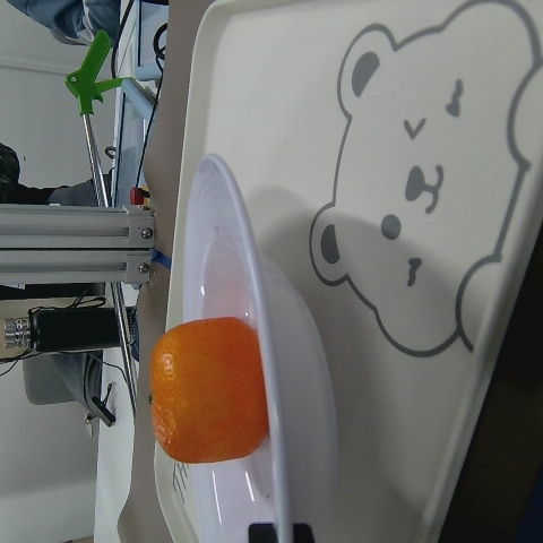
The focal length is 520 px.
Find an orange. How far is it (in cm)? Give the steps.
Pixel: (208, 407)
Edges: (197, 320), (215, 460)
Span in the image = √((215 - 197)² + (460 - 320)²) = 141 px
Physical span ≈ 5.4 cm
Depth = focal length × physical span / span in the image = 520 × 5.4 / 141 = 19.9 cm
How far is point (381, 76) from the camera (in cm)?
19.3
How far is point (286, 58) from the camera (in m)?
0.255
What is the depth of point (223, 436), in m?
0.192
